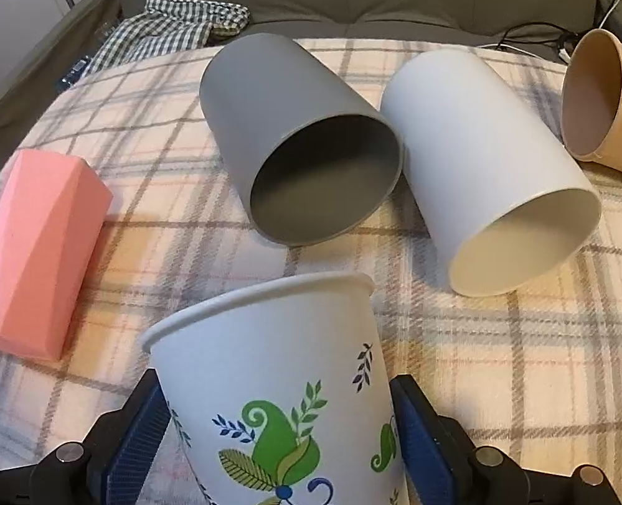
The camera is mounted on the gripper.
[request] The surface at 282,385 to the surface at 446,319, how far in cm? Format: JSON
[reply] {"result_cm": 9.8}
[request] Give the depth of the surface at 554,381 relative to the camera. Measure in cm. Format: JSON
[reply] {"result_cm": 13.0}
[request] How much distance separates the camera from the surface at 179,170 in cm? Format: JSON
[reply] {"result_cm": 21.6}
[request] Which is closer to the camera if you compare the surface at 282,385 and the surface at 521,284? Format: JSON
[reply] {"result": "surface at 282,385"}
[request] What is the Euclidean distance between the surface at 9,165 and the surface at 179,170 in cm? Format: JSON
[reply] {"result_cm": 19.5}
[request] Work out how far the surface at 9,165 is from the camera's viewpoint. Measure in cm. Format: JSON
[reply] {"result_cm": 25.7}
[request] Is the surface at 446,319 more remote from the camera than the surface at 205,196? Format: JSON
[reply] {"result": false}
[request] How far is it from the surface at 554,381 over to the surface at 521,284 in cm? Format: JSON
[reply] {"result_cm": 4.6}
